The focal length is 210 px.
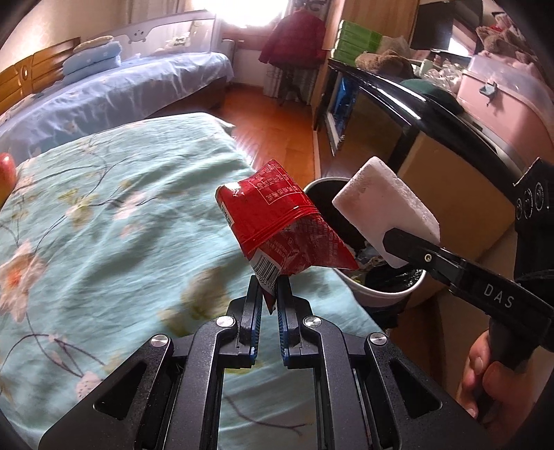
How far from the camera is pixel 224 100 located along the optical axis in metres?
1.712

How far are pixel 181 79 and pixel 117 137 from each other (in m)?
0.917

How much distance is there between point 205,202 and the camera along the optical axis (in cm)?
20.6

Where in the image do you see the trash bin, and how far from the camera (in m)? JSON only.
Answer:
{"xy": [381, 294], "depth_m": 0.187}

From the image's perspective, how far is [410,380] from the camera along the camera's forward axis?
0.043 m

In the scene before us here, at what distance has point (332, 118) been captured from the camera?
1006mm

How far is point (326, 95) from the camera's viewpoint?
108.0 cm

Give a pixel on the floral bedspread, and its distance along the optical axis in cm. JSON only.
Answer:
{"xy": [104, 225], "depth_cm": 16.8}

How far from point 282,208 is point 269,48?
7.772ft

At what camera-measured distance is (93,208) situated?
0.178m

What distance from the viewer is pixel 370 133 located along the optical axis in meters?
0.431

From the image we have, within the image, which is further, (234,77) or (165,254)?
(234,77)

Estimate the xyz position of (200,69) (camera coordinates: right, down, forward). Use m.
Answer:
(-0.415, -0.989, 1.022)

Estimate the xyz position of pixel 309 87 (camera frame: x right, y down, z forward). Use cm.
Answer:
(47.9, -158.7, 201.5)

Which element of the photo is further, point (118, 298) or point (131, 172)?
point (131, 172)

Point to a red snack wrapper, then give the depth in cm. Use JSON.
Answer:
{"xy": [280, 218], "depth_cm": 10.3}

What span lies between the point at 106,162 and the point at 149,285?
0.212 metres

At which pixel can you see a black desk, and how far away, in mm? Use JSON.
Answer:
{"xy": [416, 100], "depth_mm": 233}

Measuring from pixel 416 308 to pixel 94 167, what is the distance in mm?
1075

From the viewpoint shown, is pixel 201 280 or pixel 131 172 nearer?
pixel 201 280

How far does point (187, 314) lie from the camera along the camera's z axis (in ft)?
0.430
